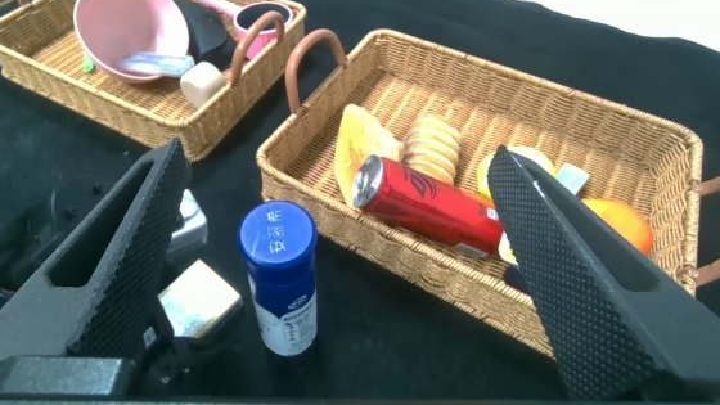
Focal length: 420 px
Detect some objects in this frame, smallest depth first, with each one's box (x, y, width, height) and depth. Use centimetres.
blue cylindrical container: [238, 201, 80, 155]; 25.5 cm
red soda can: [352, 156, 151, 101]; 36.6 cm
orange fruit: [582, 198, 71, 58]; 38.6 cm
bread slice: [334, 104, 70, 103]; 46.3 cm
wicker basket: [257, 31, 445, 324]; 50.1 cm

